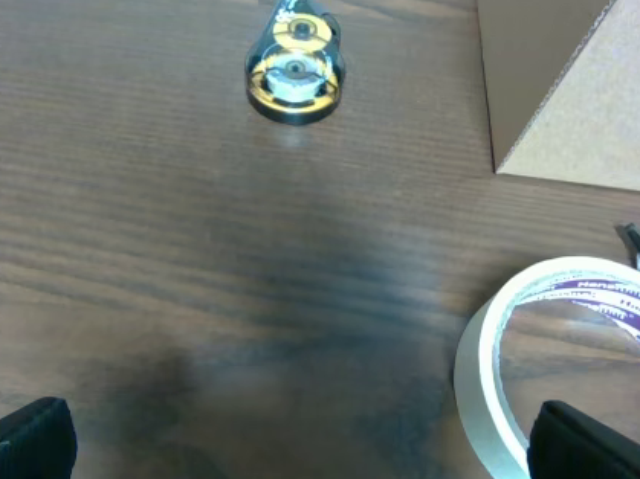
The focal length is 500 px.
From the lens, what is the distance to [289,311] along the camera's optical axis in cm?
18.7

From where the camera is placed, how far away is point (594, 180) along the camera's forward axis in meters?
0.23

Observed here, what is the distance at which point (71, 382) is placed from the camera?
0.17 metres

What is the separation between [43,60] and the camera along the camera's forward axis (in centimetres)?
23.5

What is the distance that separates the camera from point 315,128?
0.758 feet

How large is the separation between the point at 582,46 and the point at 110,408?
0.653ft

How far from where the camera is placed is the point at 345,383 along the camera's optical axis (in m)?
0.18

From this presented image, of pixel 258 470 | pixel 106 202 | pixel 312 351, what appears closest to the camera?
pixel 258 470

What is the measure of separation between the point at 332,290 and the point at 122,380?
0.08 metres

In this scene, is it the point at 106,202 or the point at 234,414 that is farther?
the point at 106,202

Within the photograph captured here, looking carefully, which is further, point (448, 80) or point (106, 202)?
point (448, 80)

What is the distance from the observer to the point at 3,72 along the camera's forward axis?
229 millimetres

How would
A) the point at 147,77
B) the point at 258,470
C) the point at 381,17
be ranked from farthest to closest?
the point at 381,17, the point at 147,77, the point at 258,470

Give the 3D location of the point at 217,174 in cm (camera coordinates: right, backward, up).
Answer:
(-4.5, -21.4, 2.8)

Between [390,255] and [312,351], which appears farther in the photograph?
[390,255]

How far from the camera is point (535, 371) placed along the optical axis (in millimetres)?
186

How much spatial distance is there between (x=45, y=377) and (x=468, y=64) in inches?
9.48

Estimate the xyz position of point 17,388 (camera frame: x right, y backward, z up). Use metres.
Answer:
(-0.104, -0.163, -0.051)

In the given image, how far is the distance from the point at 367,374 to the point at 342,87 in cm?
14.0

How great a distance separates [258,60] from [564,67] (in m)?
0.13

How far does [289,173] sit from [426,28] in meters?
0.12

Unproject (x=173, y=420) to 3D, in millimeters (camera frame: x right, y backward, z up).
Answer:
(-50, -164, -61)

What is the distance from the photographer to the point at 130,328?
0.582ft
